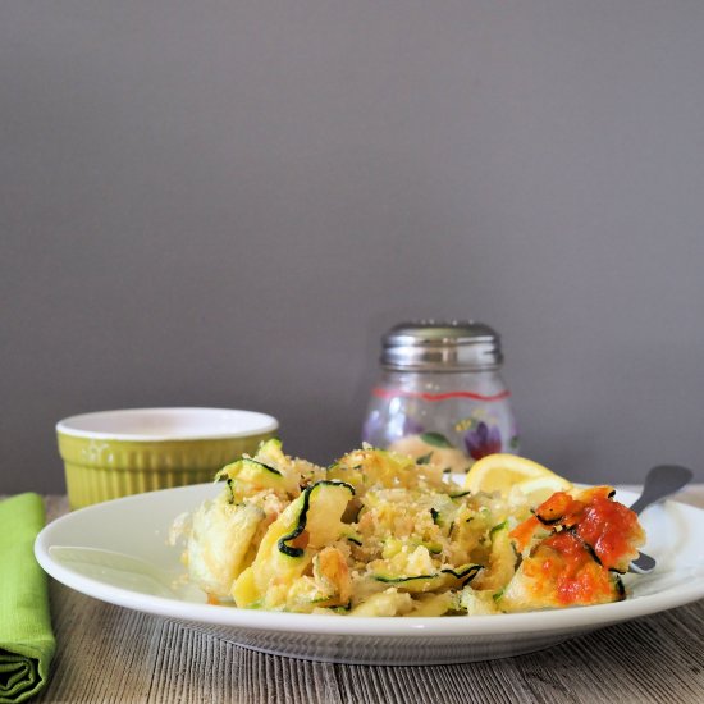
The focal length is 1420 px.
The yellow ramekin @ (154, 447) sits 67.8 centimetres from the camera.
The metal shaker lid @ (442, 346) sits 75.8 centimetres from the camera.
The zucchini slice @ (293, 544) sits 50.5 centimetres from the camera.
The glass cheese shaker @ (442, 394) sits 76.1 centimetres from the camera.
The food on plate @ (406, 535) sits 52.4 centimetres from the camera.
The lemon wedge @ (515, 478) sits 63.0 centimetres from the camera.
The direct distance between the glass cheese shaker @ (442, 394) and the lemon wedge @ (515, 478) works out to 13.7 centimetres.
